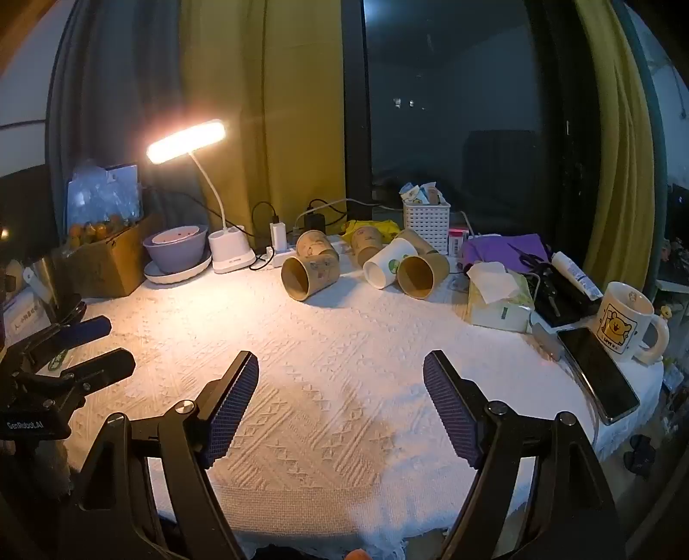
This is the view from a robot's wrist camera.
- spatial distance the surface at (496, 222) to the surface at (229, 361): 0.727 m.
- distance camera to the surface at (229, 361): 0.298 m.
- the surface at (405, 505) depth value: 0.146 m.
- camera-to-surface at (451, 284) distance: 0.442 m.
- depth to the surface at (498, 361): 0.267 m.
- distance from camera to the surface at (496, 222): 0.649 m.
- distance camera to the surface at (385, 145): 0.557 m.
